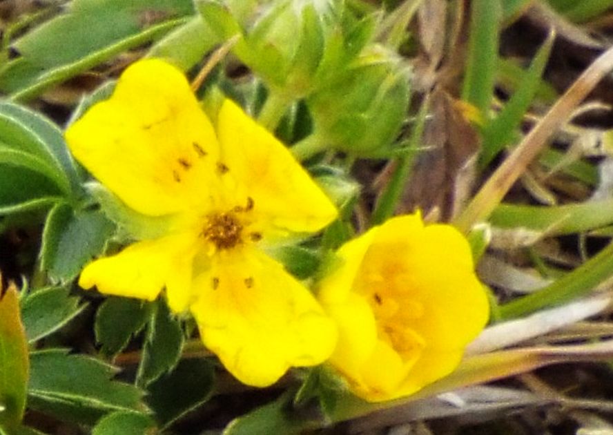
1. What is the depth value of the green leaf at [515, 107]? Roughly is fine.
About 5 inches.
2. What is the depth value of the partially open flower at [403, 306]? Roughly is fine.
About 4 inches.
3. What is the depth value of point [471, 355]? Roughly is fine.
About 4 inches.
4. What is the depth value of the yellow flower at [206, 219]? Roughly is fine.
About 4 inches.
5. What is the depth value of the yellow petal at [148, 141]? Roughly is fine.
About 4 inches.
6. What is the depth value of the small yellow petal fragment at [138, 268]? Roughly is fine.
About 4 inches.
